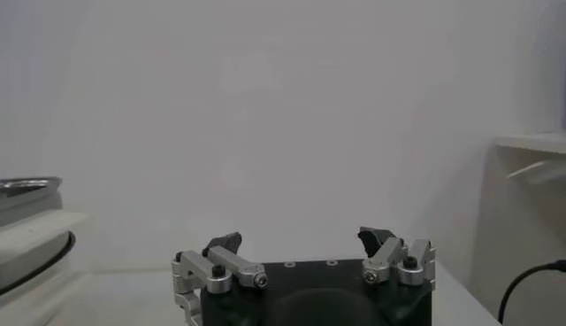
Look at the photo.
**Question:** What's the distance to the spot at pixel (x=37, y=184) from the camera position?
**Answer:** 392 millimetres

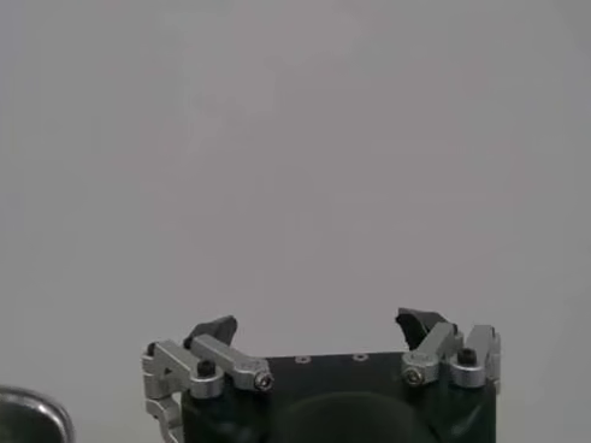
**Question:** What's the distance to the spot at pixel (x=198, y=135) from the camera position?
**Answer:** 455 millimetres

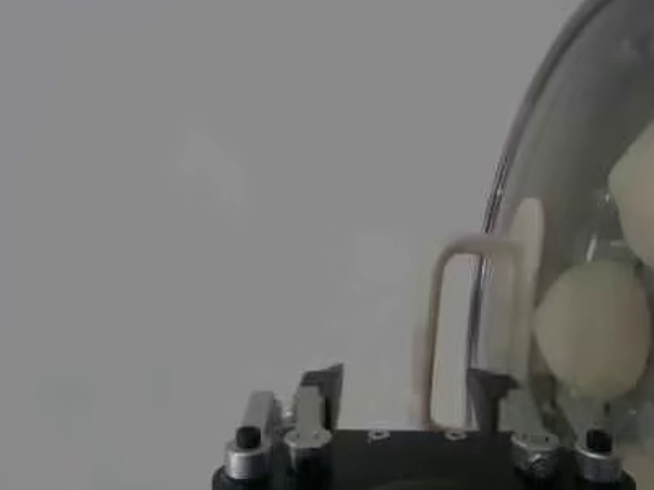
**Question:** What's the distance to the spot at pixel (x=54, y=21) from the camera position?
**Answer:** 513 millimetres

